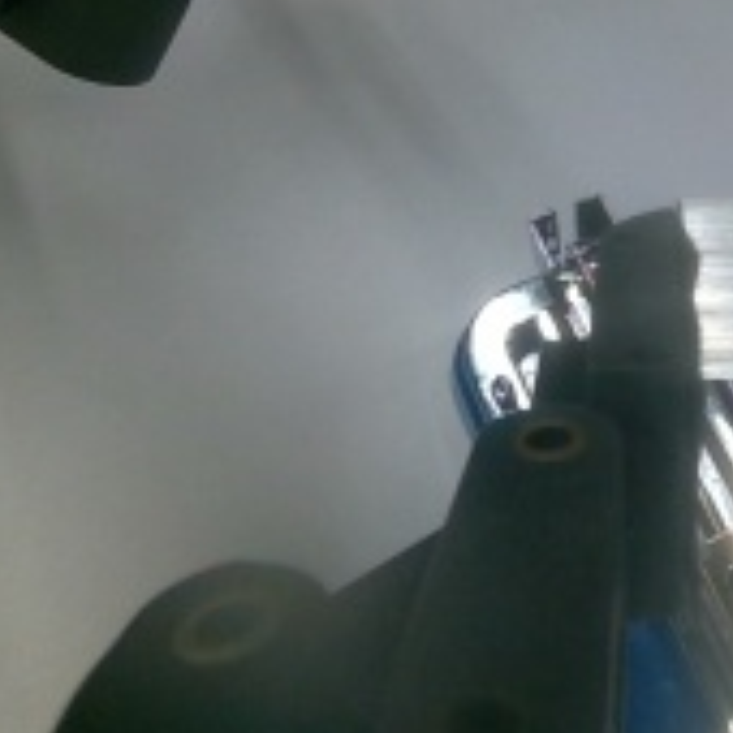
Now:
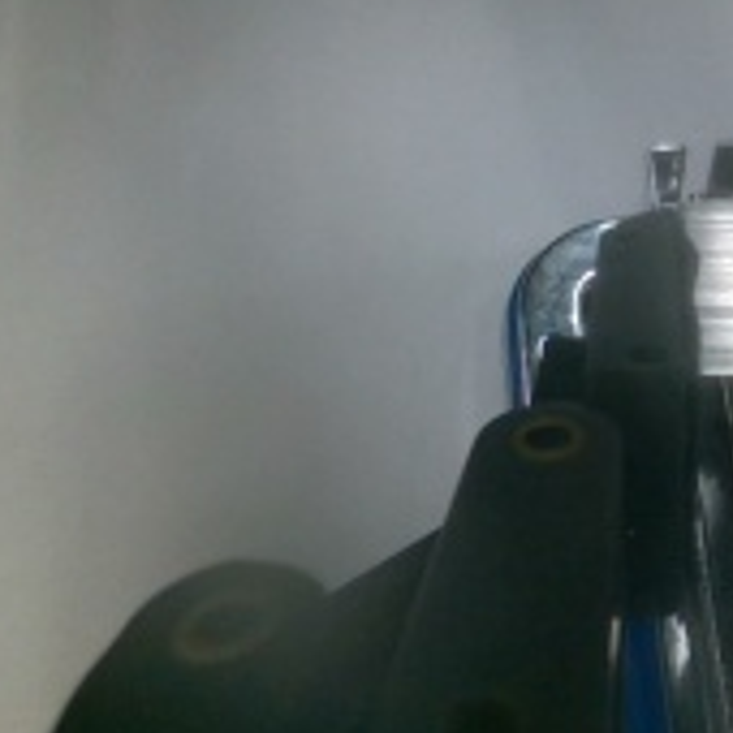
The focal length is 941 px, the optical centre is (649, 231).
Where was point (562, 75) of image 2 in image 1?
[440, 201]
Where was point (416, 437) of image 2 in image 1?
[413, 495]
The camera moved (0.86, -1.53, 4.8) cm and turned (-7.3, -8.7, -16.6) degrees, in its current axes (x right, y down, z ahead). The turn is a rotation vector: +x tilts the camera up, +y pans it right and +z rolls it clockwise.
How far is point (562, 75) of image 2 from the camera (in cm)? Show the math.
In image 1: (440, 201)
Lens distortion: small
Without the rotation = (440, 201) rotated by (7.3, 8.7, 16.6) degrees = (617, 45)
Parallax in x = 617 - 562 = 55 px
Pixels from centre = 617 - 649 = -32 px
Depth = (focal length * move right - pixels from centre * move ahead) / parallax = (941 * 0.86 - (-32) * 4.8) / 55 = (809.26 - (-153.6)) / 55 = 962.86 / 55 = 17.5 cm
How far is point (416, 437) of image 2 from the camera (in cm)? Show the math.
In image 1: (413, 495)
Lens distortion: small
Without the rotation = (413, 495) rotated by (7.3, 8.7, 16.6) degrees = (517, 311)
Parallax in y = 311 - 437 = -126 px
Pixels from centre = 311 - 231 = 80 px
Depth = (focal length * move down - pixels from centre * move ahead) / parallax = (941 * (-1.53) - 80 * 4.8) / (-126) = (-1439.73 - 384) / (-126) = -1823.73 / (-126) = 14.5 cm
